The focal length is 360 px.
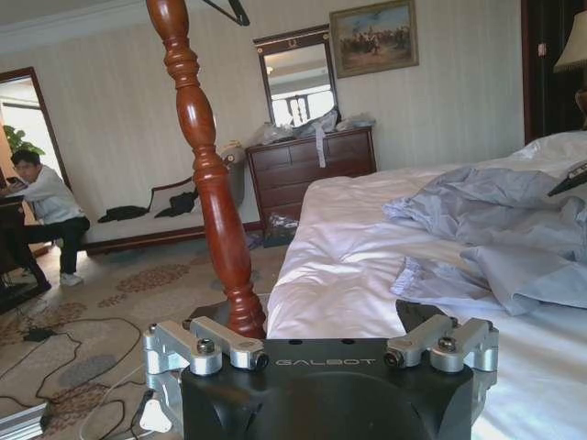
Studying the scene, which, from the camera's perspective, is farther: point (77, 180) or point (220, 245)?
point (77, 180)

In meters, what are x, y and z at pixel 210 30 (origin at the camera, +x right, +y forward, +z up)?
(-0.849, 3.604, 1.953)

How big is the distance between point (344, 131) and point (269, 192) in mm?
898

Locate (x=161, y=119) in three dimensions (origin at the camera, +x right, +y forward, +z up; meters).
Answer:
(-1.420, 3.838, 1.124)

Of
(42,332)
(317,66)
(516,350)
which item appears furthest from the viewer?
(317,66)

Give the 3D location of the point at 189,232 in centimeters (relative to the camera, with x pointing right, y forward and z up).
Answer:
(-96.9, 331.3, -6.9)

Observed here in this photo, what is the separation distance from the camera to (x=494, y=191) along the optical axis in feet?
2.51

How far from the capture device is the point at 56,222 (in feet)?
10.76

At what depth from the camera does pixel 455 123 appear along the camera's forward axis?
3673 millimetres

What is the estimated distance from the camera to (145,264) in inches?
132.34

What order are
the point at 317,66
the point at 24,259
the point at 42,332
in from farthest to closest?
the point at 317,66, the point at 24,259, the point at 42,332

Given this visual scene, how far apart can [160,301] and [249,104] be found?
2255 mm

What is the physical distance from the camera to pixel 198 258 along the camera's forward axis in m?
3.23

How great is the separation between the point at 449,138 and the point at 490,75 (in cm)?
69.8

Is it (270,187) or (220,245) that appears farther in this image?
(270,187)

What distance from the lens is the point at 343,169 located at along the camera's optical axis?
3354mm

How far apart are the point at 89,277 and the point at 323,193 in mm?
2699

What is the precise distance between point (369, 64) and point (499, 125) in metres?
1.46

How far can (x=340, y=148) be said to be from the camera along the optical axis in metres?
3.32

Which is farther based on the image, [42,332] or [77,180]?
[77,180]

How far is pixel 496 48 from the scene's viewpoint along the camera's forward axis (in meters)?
3.48

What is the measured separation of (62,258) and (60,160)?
1.44 m

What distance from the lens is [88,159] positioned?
3.98 metres
